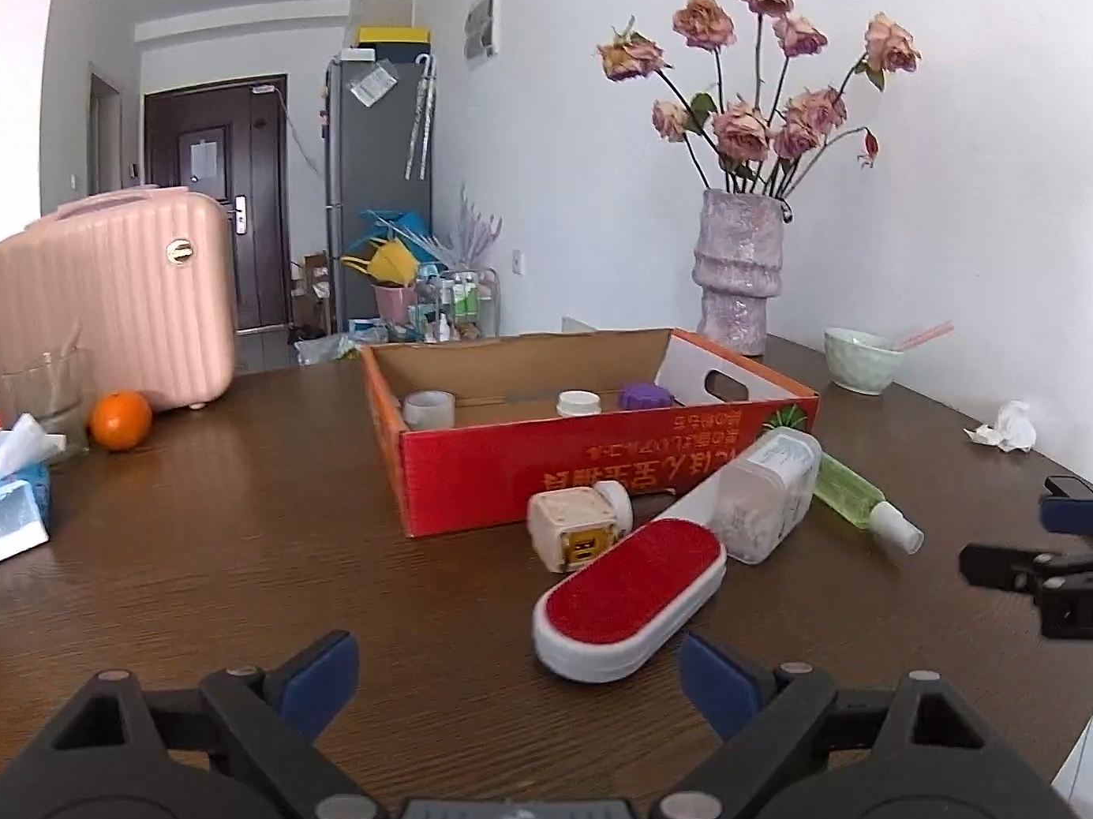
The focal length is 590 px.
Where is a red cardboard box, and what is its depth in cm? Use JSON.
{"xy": [509, 448], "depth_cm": 35.0}
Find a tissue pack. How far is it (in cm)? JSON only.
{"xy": [13, 512], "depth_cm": 30.7}
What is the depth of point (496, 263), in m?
2.21
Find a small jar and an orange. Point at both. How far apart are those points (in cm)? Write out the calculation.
Small jar: pixel (579, 523), depth ≈ 32.4 cm
Orange: pixel (123, 416), depth ≈ 46.0 cm
Offset across the image ≈ 41.6 cm
Depth offset = 46.0 − 32.4 = 13.6 cm
Straight-line distance = √(offset across the image² + depth offset²) = √(41.6² + 13.6²) = 43.8 cm
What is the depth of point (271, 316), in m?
4.33
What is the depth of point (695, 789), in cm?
6.4
